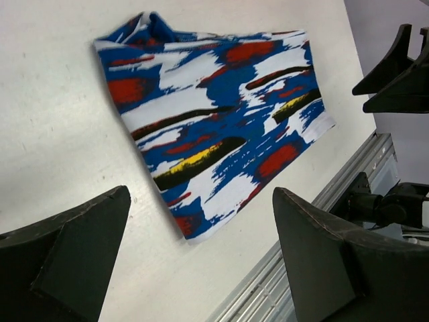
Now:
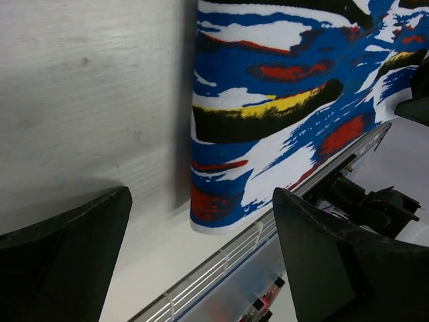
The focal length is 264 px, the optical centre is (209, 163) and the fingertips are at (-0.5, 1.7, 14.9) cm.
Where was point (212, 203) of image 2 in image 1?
[185, 221]
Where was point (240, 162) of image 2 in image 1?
[187, 194]
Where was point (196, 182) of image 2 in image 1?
[173, 213]
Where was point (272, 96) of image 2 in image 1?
[181, 159]
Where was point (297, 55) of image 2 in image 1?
[183, 139]
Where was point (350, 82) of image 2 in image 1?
[249, 132]
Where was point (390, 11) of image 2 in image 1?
[244, 94]
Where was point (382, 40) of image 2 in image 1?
[254, 106]
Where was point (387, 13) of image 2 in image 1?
[242, 96]
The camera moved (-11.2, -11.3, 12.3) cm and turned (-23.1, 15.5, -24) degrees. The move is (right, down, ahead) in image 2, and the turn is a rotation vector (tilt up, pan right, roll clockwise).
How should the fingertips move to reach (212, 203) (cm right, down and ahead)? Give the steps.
In image 1: (185, 221)
Lens distortion: small
Without the rotation = (185, 221) rotated by (23.1, -15.5, 24) degrees = (110, 84)
Disparity in y = 84 - 203 = -119 px
Pixels from centre = 84 - 163 = -79 px
Depth = (focal length * move down - pixels from centre * move ahead) / disparity = (264 * (-11.3) - (-79) * 12.3) / (-119) = (-2983.2 - (-971.7)) / (-119) = -2011.5 / (-119) = 16.9 cm
Right of the camera = (x - centre x) * depth / focal length = (212 - 209) * 16.9 / 264 = 0.2 cm
Down from the camera = (y - centre y) * depth / focal length = (203 - 163) * 16.9 / 264 = 2.6 cm
Offset = (right, down, depth) - fingertips = (0.2, 2.6, 16.9) - (-0.5, 1.7, 14.9) = (0.7, 0.9, 2.0) cm
Is that point where the fingertips would close? no
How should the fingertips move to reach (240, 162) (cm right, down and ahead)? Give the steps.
In image 1: (187, 194)
Lens distortion: small
Without the rotation = (187, 194) rotated by (23.1, -15.5, 24) degrees = (122, 57)
Disparity in x = 122 - 240 = -118 px
Pixels from centre = 122 - 209 = -87 px
Depth = (focal length * move right - pixels from centre * move ahead) / disparity = (264 * (-11.2) - (-87) * 12.3) / (-118) = (-2956.8 - (-1070.1)) / (-118) = -1886.7 / (-118) = 16.0 cm
Right of the camera = (x - centre x) * depth / focal length = (240 - 209) * 16.0 / 264 = 1.9 cm
Down from the camera = (y - centre y) * depth / focal length = (162 - 163) * 16.0 / 264 = -0.1 cm
Offset = (right, down, depth) - fingertips = (1.9, -0.1, 16.0) - (-0.5, 1.7, 14.9) = (2.4, -1.8, 1.1) cm
Is that point where the fingertips would close? no
